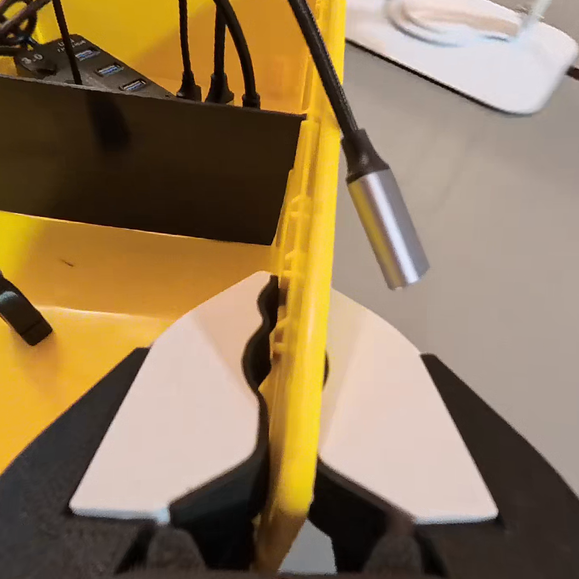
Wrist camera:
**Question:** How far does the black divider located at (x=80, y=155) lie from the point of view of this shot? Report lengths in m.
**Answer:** 0.186 m

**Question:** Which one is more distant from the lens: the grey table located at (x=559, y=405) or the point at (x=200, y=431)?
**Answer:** The grey table located at (x=559, y=405)

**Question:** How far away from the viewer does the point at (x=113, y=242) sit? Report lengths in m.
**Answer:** 0.216 m

